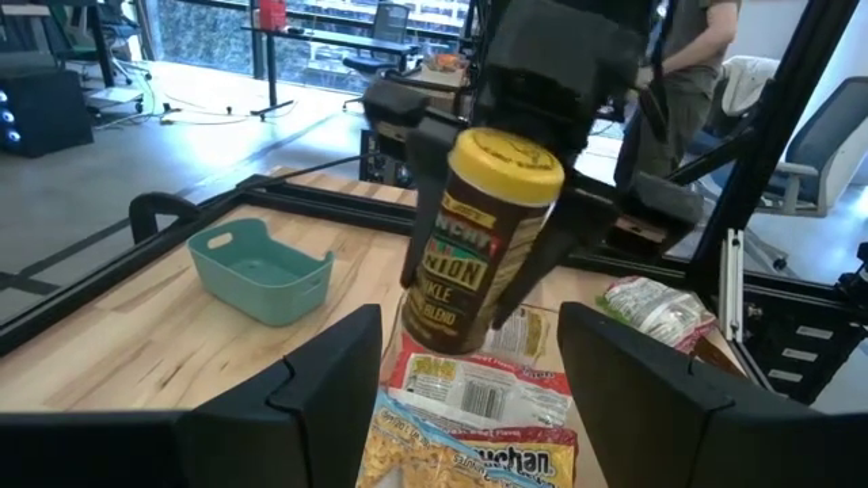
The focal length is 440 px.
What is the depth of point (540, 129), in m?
0.22
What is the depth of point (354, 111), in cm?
462.2
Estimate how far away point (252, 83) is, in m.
4.78
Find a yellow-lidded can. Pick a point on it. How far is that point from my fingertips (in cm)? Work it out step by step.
Where the fingertips would meet: pixel (477, 325), depth: about 11.0 cm
Yellow-lidded can: pixel (505, 182), depth: about 16.9 cm
Ahead = object depth - fingertip depth = 16.9 - 11.0 = 5.9 cm
Right of the fingertips: about 1.6 cm
Down from the fingertips: about -4.4 cm
Total distance = sqrt(ahead^2 + right^2 + down^2) = sqrt(5.9^2 + 1.6^2 + (-4.4)^2) = 7.5 cm
